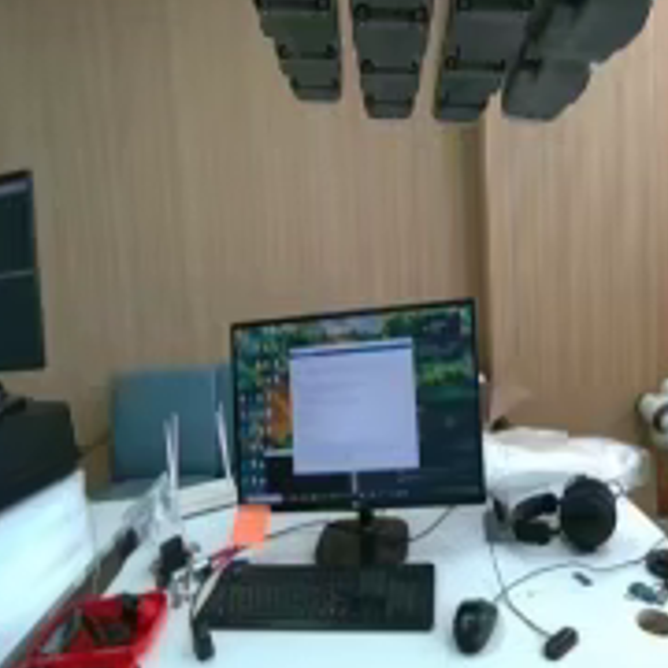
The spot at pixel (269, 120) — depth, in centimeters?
282.2cm
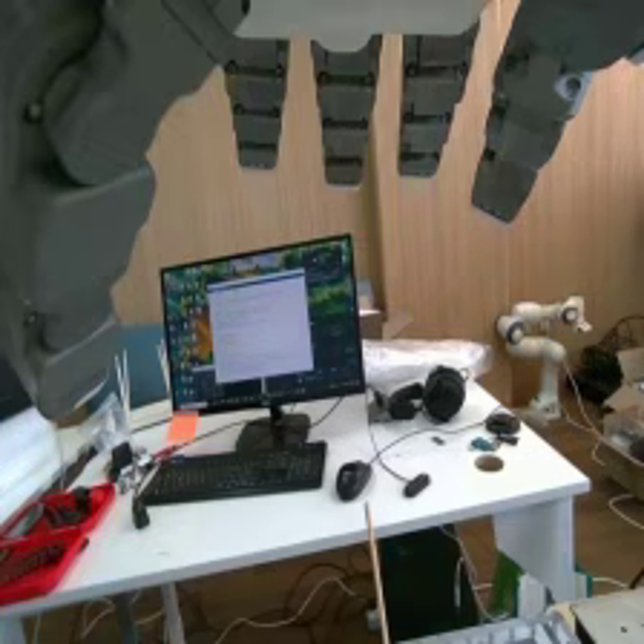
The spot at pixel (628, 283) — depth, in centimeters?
288.2cm
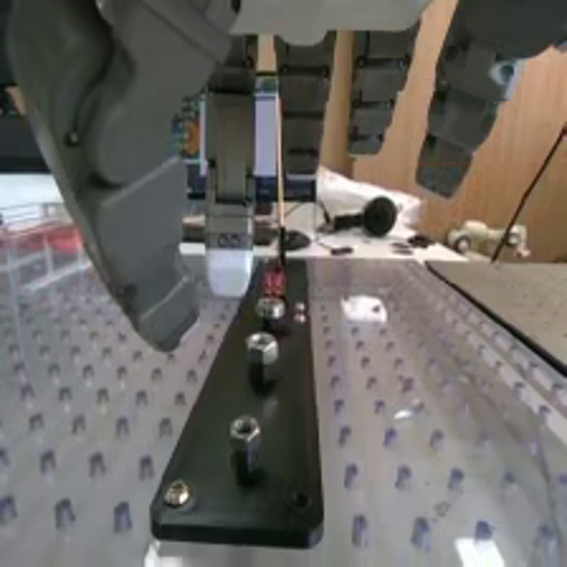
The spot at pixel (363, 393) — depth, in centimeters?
22.2cm
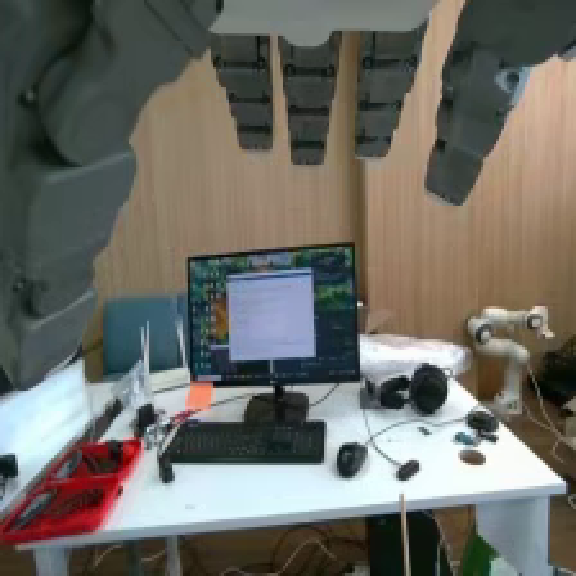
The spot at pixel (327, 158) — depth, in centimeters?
280.2cm
